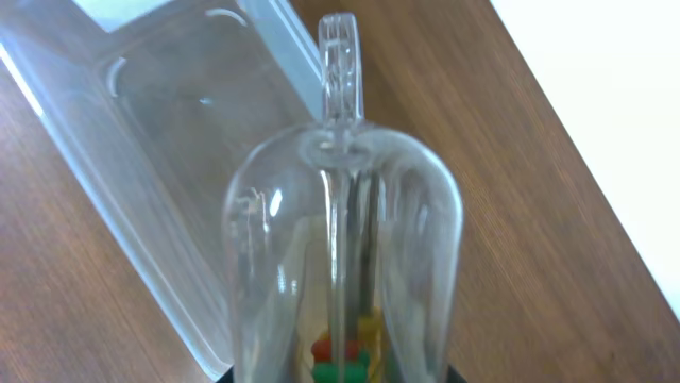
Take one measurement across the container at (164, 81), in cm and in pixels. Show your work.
Actual size ≈ 25.9 cm
Edge pixels: (93, 201), (316, 57)
Size in the image = sqrt((316 - 93)^2 + (201 - 57)^2) = 265 px
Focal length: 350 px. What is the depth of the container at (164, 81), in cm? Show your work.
Distance from the camera = focal length * actual size / size in the image = 350 * 25.9 / 265 = 34.2 cm
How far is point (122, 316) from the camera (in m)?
0.322
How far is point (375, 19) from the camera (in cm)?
36.4
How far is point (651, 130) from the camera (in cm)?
30.4
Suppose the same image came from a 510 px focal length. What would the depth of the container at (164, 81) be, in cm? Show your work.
Distance from the camera = focal length * actual size / size in the image = 510 * 25.9 / 265 = 49.8 cm
